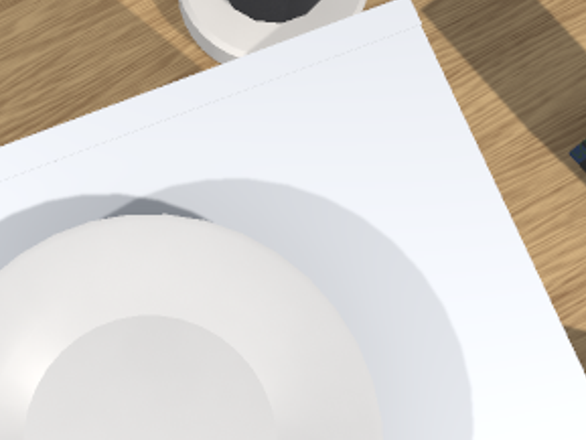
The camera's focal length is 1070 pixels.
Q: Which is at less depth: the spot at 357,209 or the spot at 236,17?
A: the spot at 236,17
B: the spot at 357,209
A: B
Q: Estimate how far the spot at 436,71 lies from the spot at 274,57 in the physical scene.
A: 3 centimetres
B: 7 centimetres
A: B
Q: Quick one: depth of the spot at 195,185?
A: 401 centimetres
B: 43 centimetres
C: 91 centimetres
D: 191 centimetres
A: B
